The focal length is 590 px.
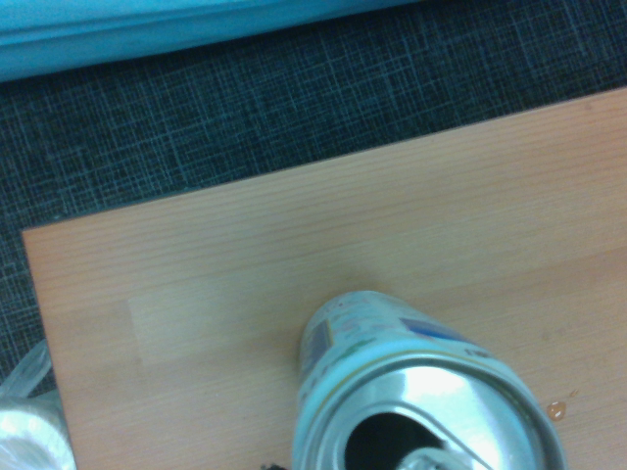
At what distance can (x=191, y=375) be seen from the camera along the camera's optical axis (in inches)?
10.21

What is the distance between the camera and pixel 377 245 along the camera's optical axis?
0.871ft

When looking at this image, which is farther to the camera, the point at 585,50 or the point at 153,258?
the point at 585,50

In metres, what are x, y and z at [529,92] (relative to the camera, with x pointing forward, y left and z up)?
(0.775, -0.278, 0.178)

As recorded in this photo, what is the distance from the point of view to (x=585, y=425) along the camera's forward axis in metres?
0.266

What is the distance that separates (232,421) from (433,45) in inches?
24.61

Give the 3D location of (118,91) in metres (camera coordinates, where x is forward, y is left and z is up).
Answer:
(0.734, 0.241, 0.170)

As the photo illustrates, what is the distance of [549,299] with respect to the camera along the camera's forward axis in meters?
0.268

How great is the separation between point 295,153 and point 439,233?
0.497 metres

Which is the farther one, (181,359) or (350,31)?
(350,31)

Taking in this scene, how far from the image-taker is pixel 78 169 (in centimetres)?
73.4

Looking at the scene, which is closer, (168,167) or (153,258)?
(153,258)

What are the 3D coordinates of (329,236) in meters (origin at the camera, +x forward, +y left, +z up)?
(0.264, -0.007, -0.003)

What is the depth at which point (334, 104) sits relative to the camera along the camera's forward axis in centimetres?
75.2

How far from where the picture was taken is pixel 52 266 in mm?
257

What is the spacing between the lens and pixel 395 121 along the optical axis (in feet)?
2.490

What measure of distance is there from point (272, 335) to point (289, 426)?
0.040m

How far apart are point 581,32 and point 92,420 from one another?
764 millimetres

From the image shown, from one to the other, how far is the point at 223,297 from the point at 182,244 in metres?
0.029

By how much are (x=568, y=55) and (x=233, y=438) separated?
2.327 feet

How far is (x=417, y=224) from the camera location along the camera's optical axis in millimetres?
266
